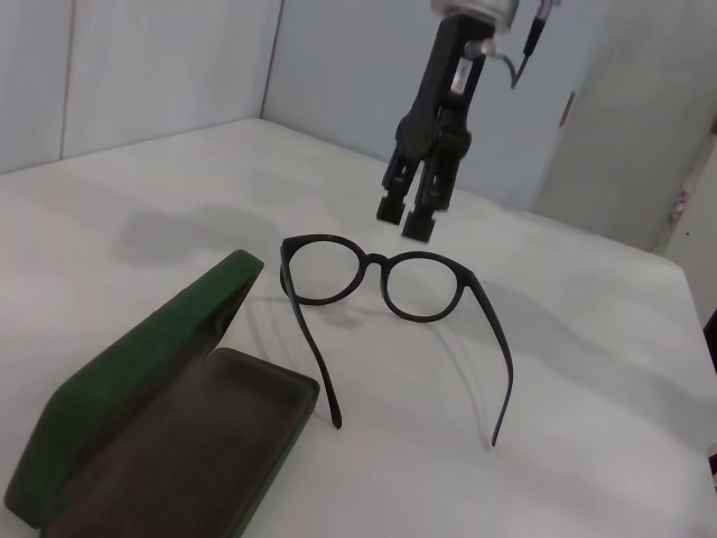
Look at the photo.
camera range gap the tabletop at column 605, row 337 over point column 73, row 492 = 29.4 cm.
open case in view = Yes.
